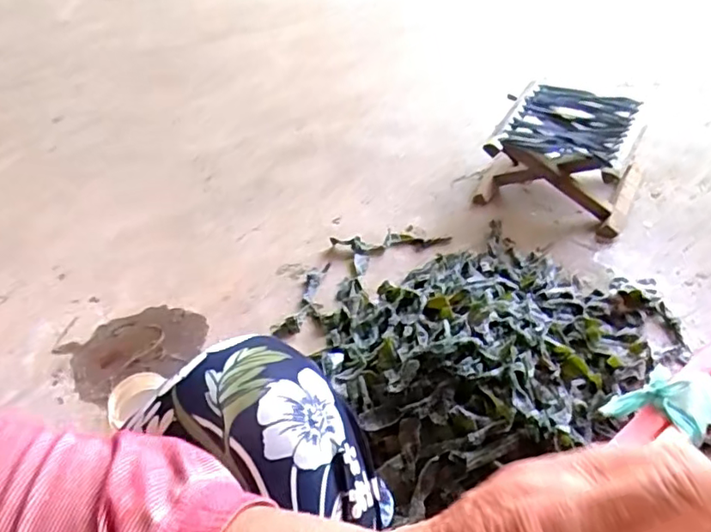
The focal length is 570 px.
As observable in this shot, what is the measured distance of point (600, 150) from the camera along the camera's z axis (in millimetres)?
939

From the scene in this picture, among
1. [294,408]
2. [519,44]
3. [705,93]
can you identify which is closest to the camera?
[294,408]

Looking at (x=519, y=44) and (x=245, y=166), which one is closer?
(x=245, y=166)

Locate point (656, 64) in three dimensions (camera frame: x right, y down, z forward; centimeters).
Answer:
(73.6, -49.2, 140.3)

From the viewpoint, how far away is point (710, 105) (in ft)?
4.146

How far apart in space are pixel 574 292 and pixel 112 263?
30.52 inches

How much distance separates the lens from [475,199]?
1.080 m

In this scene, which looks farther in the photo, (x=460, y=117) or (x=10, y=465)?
(x=460, y=117)

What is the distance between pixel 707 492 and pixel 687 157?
1198mm

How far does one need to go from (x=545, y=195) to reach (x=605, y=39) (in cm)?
61.6

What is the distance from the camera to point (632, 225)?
0.999 m

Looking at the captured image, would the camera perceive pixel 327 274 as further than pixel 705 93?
No

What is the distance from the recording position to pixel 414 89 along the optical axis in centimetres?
133.5

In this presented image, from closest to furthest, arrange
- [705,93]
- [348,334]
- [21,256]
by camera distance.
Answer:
[348,334] → [21,256] → [705,93]

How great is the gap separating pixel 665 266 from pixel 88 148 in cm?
114.1

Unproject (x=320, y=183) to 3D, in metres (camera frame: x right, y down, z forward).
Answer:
(-0.070, -0.167, 1.160)

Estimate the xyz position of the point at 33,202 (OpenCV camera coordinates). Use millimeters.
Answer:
(-650, -128, 1161)

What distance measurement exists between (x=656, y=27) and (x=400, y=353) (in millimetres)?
1257

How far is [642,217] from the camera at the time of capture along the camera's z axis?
101.4cm

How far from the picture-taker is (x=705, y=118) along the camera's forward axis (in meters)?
1.230

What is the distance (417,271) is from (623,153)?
0.385 metres

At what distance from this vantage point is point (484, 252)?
3.133 feet

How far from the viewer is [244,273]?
99.5 cm
